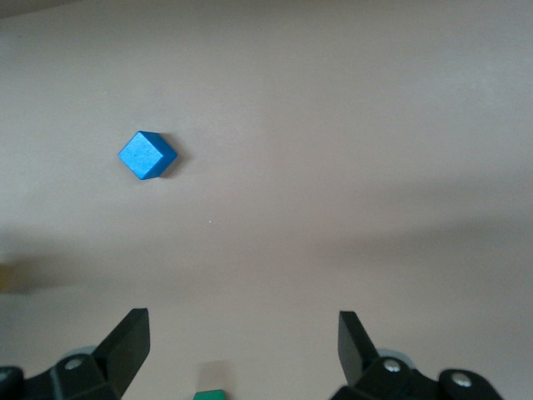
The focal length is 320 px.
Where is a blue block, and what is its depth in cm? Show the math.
Pixel: (146, 154)
Edges: (131, 139), (163, 170)
Size in pixels = √((163 - 131)² + (170 - 139)²) = 45 px
True size ≈ 6.2 cm
Distance from the camera = focal length · true size / size in pixels = 320 · 6.2 / 45 = 44.1 cm
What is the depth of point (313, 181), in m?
0.464
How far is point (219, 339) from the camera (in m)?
0.523
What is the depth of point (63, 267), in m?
0.531
